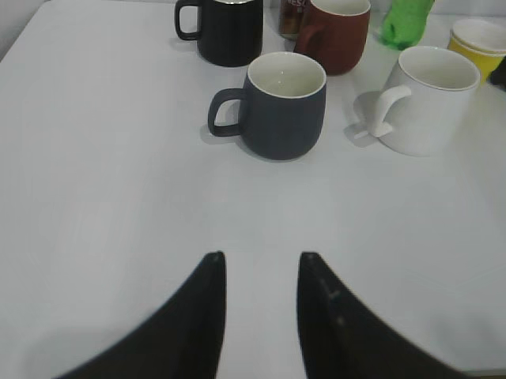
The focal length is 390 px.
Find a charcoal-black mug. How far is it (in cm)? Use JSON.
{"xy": [281, 103], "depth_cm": 35.2}
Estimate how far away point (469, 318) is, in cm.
30.1
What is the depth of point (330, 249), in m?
0.336
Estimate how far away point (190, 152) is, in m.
0.406
